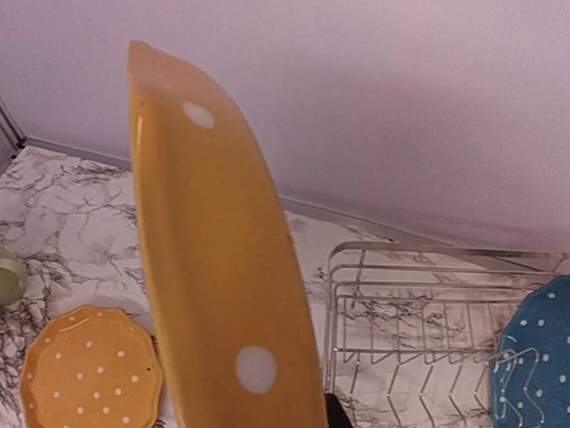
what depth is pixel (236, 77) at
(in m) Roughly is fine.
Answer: 0.39 meters
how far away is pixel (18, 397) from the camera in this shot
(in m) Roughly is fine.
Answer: 0.34 meters
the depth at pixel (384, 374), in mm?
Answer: 374 millimeters
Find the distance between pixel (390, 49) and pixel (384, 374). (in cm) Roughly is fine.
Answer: 33 centimeters
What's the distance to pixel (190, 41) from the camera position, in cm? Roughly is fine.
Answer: 37 centimeters
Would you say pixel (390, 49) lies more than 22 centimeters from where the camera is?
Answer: yes
